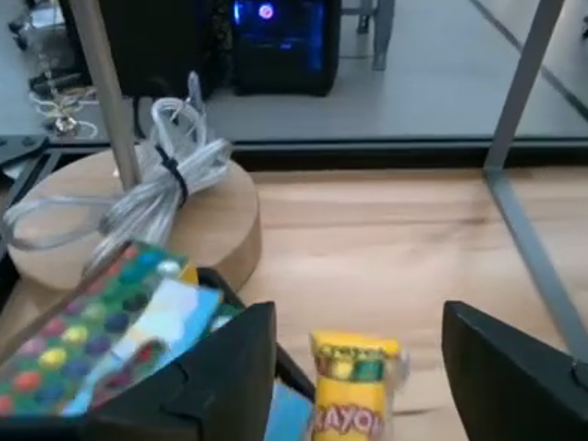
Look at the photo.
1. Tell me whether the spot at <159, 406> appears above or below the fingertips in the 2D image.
Below
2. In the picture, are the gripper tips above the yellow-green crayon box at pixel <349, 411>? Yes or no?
Yes
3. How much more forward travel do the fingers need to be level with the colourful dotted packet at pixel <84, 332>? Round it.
2 cm
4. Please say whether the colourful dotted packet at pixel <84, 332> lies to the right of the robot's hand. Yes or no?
No
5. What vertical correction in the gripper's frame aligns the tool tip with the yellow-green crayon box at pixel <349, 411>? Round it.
Down by 3 cm
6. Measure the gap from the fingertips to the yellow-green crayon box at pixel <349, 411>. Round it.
4 cm
